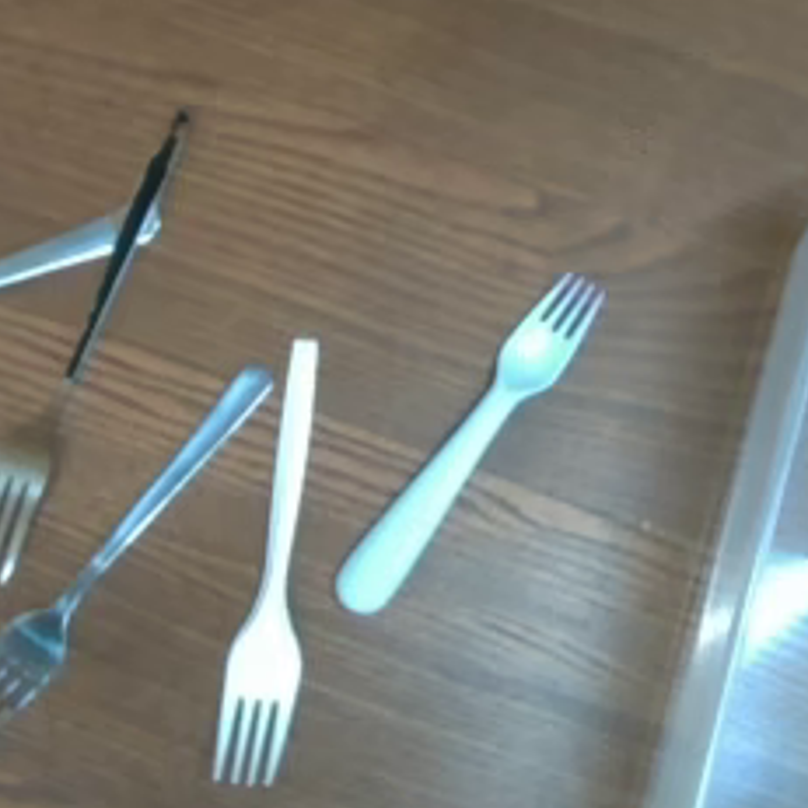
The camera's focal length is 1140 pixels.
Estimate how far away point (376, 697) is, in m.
0.426
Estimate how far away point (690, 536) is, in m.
0.455
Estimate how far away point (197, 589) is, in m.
0.430
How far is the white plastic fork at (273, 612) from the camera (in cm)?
42.8
